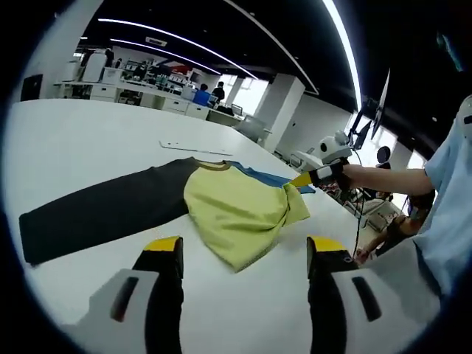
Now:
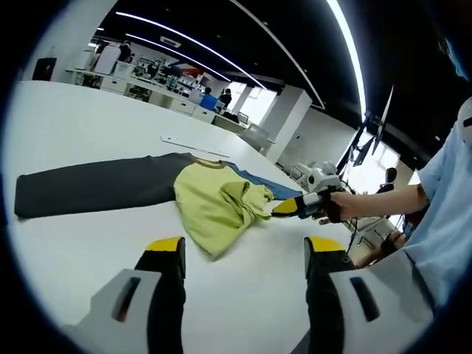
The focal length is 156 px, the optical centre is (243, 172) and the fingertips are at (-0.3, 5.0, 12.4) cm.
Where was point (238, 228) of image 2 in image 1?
[256, 233]
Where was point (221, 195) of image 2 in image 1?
[233, 200]
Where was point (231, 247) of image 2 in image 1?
[251, 254]
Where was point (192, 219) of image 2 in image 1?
[209, 231]
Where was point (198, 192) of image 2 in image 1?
[209, 201]
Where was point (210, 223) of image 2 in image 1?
[228, 232]
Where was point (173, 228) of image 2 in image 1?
[192, 245]
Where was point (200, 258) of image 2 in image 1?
[223, 271]
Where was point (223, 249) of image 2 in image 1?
[244, 258]
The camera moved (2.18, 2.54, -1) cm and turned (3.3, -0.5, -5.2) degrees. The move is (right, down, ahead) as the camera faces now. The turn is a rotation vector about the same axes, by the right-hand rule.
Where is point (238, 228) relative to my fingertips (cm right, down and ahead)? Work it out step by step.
Same point in image 1: (256, 233)
Lens distortion: small
Corrected for the turn = (256, 233) rotated by (-3.3, 0.5, 5.2) degrees = (252, 245)
Parallax in y = 245 - 228 = 17 px
Pixels from centre = 245 - 172 = 73 px
Depth = (focal length * move down - pixels from centre * move ahead) / parallax = (156 * 2.54 - 73 * (-1)) / 17 = (396.24 - (-73)) / 17 = 469.24 / 17 = 27.6 cm
Right of the camera ≈ -1.0 cm
Down from the camera ≈ 10.5 cm
From the fingertips = (right, down, depth) - fingertips = (-1.0, 10.5, 27.6) - (-0.3, 5.0, 12.4) = (-0.7, 5.5, 15.2) cm
Is that point where the fingertips would close? no
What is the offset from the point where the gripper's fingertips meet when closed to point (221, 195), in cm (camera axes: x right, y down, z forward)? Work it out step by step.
Same point in image 1: (233, 200)
Lens distortion: small
Corrected for the turn = (233, 200) rotated by (-3.3, 0.5, 5.2) degrees = (231, 208)
Parallax in y = 208 - 195 = 13 px
Pixels from centre = 208 - 172 = 36 px
Depth = (focal length * move down - pixels from centre * move ahead) / parallax = (156 * 2.54 - 36 * (-1)) / 13 = (396.24 - (-36)) / 13 = 432.24 / 13 = 33.2 cm
Right of the camera ≈ -4.8 cm
Down from the camera ≈ 5.0 cm
From the fingertips = (right, down, depth) - fingertips = (-4.8, 5.0, 33.2) - (-0.3, 5.0, 12.4) = (-4.5, 0.0, 20.8) cm
Is that point where the fingertips would close? no
